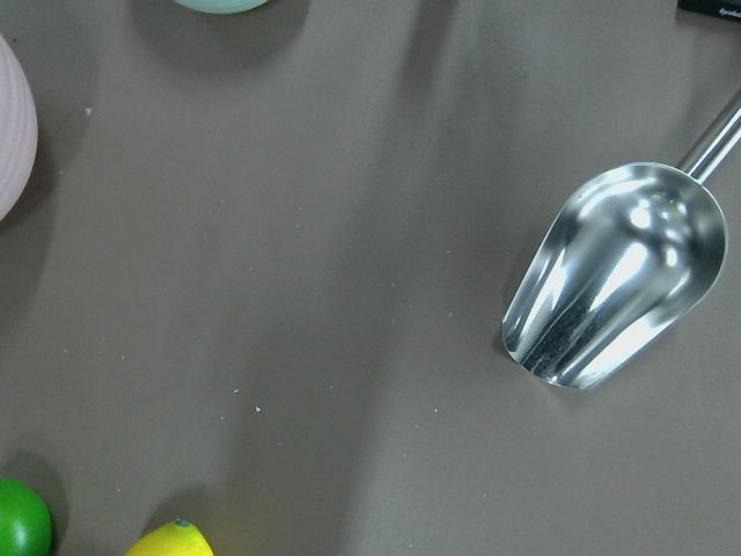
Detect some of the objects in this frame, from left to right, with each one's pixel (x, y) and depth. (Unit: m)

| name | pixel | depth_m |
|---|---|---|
| pink round object | [19, 132] | 0.322 |
| green lime | [26, 528] | 0.338 |
| metal scoop | [636, 247] | 0.329 |

